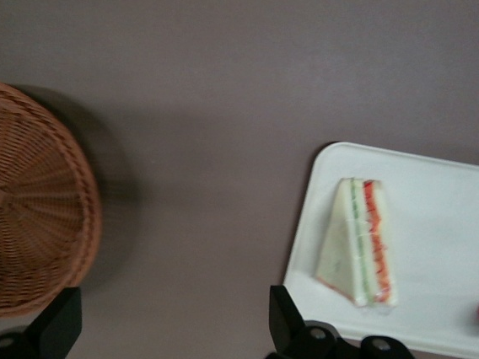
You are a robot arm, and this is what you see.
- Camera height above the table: 0.40 metres
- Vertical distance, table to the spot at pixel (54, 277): 0.04 metres
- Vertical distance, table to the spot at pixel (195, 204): 0.00 metres
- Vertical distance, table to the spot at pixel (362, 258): 0.06 metres
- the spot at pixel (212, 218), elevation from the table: 0.00 metres
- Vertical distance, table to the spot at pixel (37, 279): 0.03 metres
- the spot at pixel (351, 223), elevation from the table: 0.03 metres
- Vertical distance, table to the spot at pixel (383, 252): 0.05 metres
